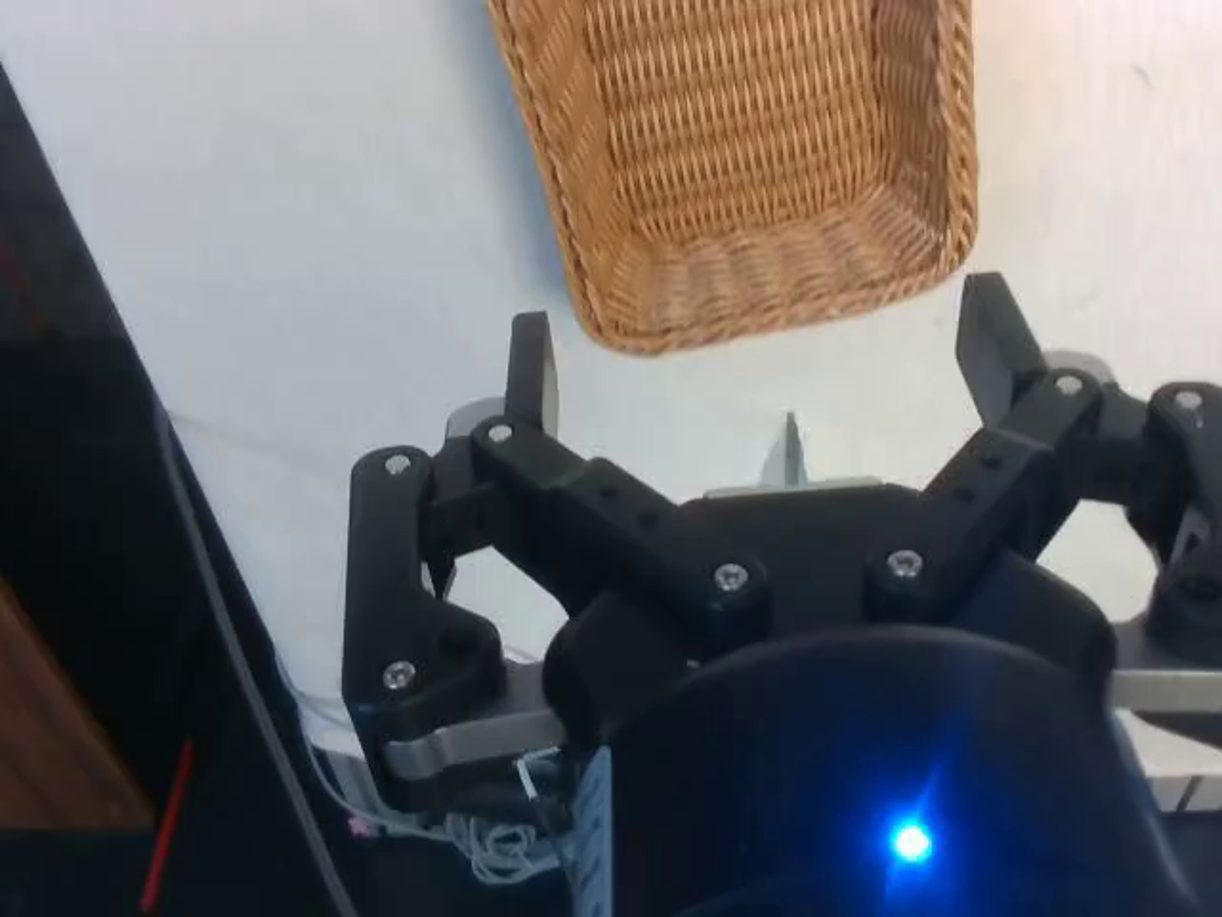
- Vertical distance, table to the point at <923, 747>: 46 cm
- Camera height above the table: 52 cm
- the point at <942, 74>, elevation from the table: 5 cm
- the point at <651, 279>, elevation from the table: 3 cm
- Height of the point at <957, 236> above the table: 6 cm
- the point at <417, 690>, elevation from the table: 44 cm
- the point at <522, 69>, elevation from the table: 6 cm
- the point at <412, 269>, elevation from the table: 0 cm
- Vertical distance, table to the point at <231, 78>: 0 cm
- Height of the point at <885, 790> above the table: 47 cm
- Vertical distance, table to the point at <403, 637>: 43 cm
